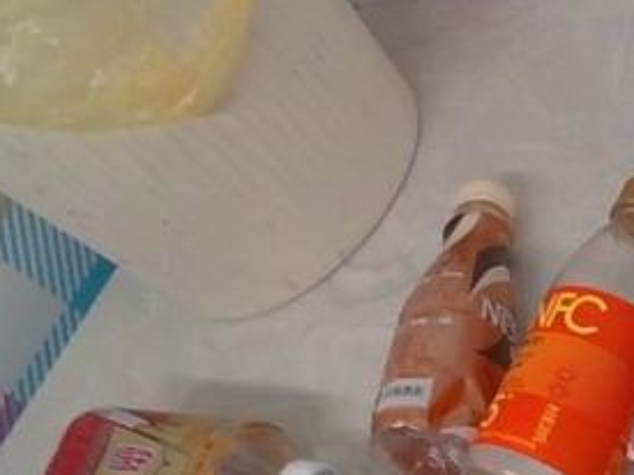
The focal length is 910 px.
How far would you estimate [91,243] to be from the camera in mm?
552

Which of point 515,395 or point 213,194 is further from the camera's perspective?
point 213,194

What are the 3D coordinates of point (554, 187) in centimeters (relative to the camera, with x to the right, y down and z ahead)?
(13.0, -2.7, 48.5)

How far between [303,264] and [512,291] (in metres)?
0.16

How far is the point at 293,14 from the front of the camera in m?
0.49

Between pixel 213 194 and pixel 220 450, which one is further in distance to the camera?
pixel 213 194

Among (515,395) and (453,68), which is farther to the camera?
(453,68)

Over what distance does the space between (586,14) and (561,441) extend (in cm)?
32.4

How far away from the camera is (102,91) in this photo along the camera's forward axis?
43.3 cm

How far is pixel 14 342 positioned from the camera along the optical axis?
768 mm

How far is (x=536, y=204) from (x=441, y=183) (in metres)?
0.08

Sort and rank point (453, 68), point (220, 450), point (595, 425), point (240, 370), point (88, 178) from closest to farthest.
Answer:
point (595, 425)
point (220, 450)
point (88, 178)
point (240, 370)
point (453, 68)

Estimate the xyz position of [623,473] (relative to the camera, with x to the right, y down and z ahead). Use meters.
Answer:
(0.116, 0.089, 0.333)

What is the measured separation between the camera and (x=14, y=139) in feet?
1.48

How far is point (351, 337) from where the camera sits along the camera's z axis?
20.50 inches

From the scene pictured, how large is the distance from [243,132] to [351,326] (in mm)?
128

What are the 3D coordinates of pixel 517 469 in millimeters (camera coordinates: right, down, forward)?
(74, 85, 329)

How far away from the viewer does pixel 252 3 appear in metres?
0.46

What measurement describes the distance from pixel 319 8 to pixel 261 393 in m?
0.23

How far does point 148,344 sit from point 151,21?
11.43 inches

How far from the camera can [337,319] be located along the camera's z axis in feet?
1.76

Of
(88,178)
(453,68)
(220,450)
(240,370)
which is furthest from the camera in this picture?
(453,68)

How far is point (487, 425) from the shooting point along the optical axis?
34.5cm
